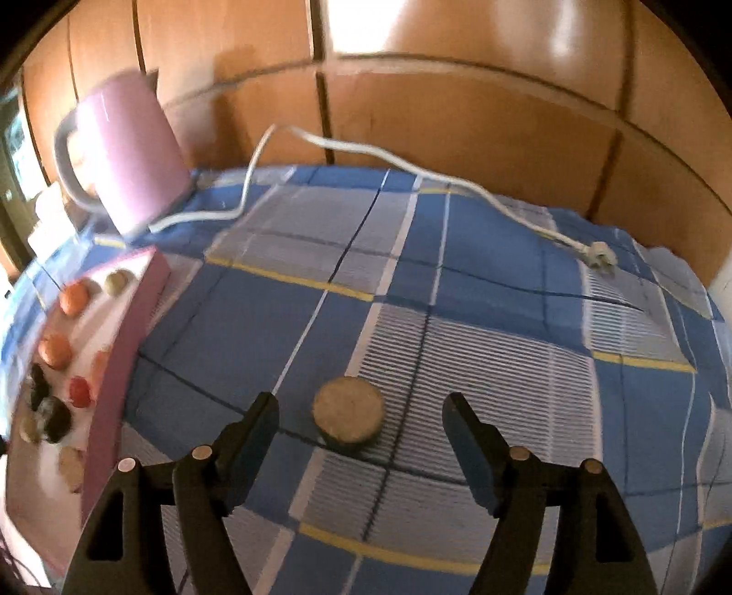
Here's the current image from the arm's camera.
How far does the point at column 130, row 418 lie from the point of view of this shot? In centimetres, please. 14.2
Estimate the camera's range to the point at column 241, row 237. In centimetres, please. 25.6
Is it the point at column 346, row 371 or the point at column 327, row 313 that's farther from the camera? point at column 327, row 313
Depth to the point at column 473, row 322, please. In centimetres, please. 18.8
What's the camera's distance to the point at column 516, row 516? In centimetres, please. 4.7
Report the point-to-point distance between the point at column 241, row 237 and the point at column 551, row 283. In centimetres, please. 29.2
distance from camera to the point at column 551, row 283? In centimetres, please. 19.6
